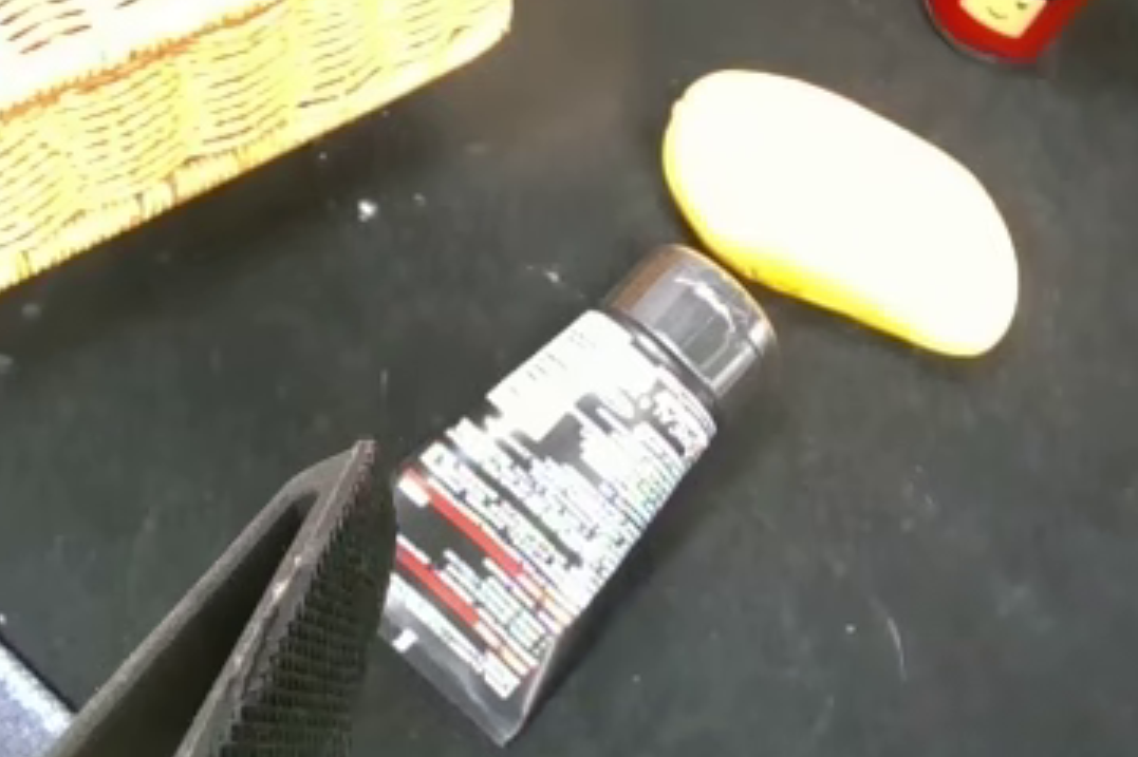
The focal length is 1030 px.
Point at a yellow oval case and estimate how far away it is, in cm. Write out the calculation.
Location: (838, 210)
Endpoints: (663, 136), (1014, 274)
Apparent size = sqrt((1014 - 663)**2 + (274 - 136)**2) = 377 px
Physical size ~ 11.6 cm
Distance = focal length * physical size / apparent size = 1030 * 11.6 / 377 = 31.7 cm
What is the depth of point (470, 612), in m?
0.261
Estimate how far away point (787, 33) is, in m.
0.368
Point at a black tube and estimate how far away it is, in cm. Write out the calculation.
Location: (575, 483)
Endpoints: (415, 670), (689, 255)
Apparent size = sqrt((689 - 415)**2 + (670 - 255)**2) = 497 px
Physical size ~ 13.0 cm
Distance = focal length * physical size / apparent size = 1030 * 13.0 / 497 = 26.9 cm
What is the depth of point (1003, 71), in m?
0.394
